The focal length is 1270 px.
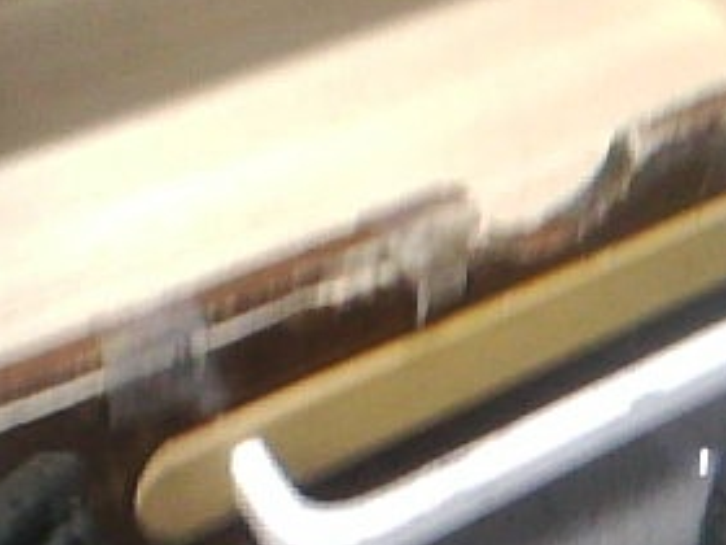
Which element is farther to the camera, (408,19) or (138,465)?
(408,19)

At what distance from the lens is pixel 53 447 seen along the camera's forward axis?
0.794 ft

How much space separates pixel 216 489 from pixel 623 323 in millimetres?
106

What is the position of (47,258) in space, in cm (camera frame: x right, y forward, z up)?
(-8.9, 36.5, 0.4)

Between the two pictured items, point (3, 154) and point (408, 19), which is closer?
point (3, 154)

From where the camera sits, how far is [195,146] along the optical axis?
0.397 metres

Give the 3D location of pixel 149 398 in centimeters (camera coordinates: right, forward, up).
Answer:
(-4.1, 24.7, -2.4)

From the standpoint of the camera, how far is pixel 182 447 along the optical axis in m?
0.257

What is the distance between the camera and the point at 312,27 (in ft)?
1.434

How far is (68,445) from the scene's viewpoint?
9.61 inches

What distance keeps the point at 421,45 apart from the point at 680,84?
0.286 ft

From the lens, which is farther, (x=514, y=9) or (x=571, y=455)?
(x=514, y=9)

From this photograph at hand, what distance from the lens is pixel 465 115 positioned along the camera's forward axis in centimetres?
40.2

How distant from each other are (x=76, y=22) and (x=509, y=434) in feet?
0.804

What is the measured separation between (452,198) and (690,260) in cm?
7.2

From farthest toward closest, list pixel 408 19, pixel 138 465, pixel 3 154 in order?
1. pixel 408 19
2. pixel 3 154
3. pixel 138 465

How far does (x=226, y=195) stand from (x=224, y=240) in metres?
0.019

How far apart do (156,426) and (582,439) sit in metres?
0.091

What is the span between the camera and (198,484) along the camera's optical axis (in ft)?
0.870

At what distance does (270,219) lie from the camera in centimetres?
37.1

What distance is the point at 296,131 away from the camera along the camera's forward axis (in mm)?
400

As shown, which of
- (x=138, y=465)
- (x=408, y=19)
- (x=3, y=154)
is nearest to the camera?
(x=138, y=465)

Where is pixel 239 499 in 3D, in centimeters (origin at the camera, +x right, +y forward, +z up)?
(-2.6, 27.0, -4.8)
